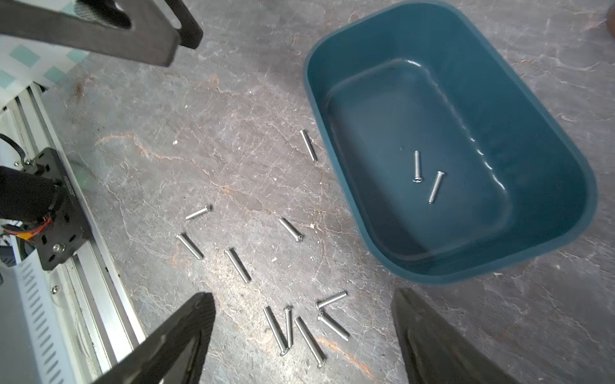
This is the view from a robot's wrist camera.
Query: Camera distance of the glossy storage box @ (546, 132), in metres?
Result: I'd estimate 0.168 metres.
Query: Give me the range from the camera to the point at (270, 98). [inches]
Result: The point at (270, 98) sits about 12.3 inches away.
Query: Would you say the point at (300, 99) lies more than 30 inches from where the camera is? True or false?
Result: false
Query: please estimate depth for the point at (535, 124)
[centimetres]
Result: 17.4 centimetres or so.
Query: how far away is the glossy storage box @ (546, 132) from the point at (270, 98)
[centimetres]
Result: That's roughly 28.9 centimetres.
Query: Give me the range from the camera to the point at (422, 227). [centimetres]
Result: It's roughly 21.8 centimetres from the lens.
